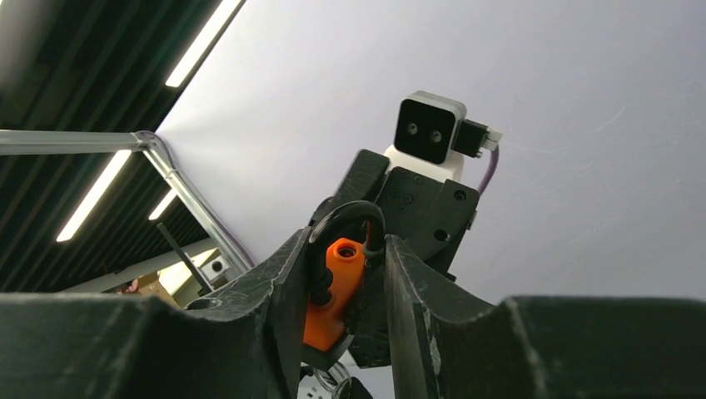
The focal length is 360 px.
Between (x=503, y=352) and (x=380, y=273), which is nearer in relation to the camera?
(x=503, y=352)

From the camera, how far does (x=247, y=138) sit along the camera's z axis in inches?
30.69

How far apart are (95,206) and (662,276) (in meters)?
3.589

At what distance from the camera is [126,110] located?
7.134 ft

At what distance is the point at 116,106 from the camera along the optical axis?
6.909 ft

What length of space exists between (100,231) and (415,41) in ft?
12.043

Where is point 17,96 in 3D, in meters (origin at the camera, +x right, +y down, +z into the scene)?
(-1.566, -0.486, 1.654)

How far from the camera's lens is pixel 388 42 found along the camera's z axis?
65.0 centimetres

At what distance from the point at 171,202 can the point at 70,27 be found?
97.98 inches

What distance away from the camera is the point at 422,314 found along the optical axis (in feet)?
0.241

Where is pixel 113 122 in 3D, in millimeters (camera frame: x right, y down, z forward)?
(-1469, -476, 2171)

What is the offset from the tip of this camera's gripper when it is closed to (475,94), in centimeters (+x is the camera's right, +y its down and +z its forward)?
(21.3, -20.2, 47.3)

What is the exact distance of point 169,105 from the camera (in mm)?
2424

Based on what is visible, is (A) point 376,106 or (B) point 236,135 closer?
(A) point 376,106

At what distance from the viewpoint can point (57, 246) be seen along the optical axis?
3.002m

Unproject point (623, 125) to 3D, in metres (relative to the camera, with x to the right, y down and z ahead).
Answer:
(0.424, -0.118, 0.561)

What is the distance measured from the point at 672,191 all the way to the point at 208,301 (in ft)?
2.335

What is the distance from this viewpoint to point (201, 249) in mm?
4703

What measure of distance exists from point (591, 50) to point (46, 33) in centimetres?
204.7

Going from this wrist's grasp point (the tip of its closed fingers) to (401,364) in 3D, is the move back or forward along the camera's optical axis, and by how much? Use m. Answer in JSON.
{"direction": "back", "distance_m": 0.046}

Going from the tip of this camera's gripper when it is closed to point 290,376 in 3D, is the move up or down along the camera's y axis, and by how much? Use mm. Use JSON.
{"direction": "down", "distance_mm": 32}

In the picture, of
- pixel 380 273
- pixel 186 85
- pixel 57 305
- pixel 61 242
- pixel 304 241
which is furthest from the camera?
pixel 61 242

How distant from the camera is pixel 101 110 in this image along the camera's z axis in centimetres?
201.8

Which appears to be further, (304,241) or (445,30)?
(445,30)

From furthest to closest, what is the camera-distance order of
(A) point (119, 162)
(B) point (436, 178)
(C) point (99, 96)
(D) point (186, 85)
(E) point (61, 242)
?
1. (E) point (61, 242)
2. (A) point (119, 162)
3. (D) point (186, 85)
4. (C) point (99, 96)
5. (B) point (436, 178)

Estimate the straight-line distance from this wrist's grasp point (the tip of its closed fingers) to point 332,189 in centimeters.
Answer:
58.7

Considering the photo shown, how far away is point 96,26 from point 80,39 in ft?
0.324
